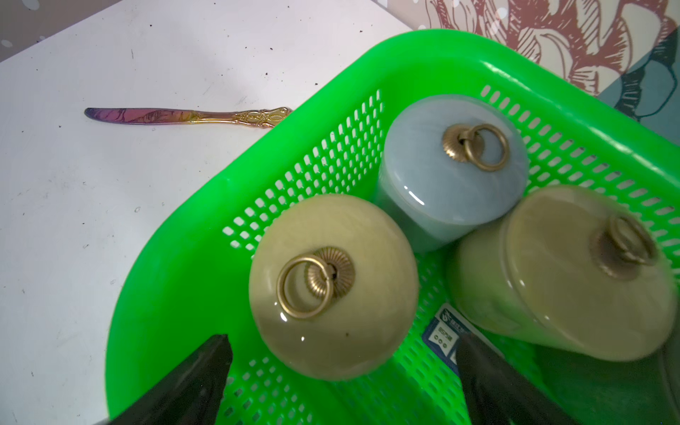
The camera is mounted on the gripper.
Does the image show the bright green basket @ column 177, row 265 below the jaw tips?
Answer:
No.
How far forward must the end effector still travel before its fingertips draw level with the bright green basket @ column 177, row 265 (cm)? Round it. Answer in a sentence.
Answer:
The forward distance from the fingertips along the gripper's axis to the bright green basket @ column 177, row 265 is 3 cm.
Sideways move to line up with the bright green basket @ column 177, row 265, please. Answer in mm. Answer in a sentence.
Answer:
Measured sideways from the fingers, the position of the bright green basket @ column 177, row 265 is 79 mm left.
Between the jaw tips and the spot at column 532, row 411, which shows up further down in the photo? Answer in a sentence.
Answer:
In the photo, the spot at column 532, row 411 appears further down.
